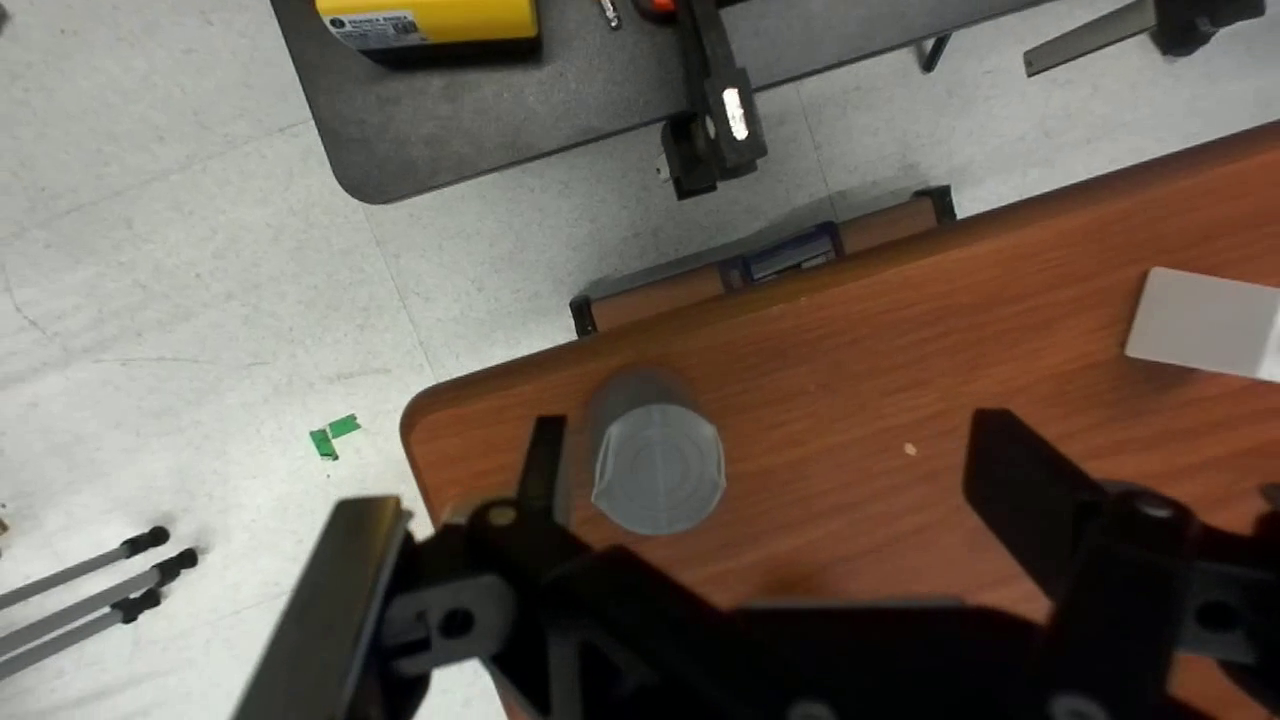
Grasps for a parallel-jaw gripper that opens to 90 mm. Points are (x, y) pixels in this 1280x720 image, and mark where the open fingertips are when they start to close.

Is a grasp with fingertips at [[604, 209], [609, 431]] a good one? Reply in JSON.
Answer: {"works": false, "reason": "finger_hits_object"}

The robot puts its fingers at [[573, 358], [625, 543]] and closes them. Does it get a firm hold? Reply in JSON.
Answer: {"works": true}

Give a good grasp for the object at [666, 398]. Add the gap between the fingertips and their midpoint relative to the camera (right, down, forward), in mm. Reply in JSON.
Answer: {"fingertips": [[561, 461], [740, 422]], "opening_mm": 65, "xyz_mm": [4, 29, 259]}

